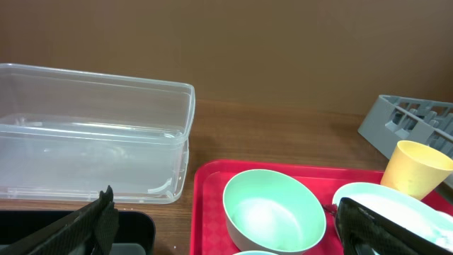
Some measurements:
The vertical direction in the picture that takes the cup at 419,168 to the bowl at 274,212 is down.
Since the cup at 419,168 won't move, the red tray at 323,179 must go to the right in the image to meet it.
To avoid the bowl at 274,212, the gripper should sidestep left.
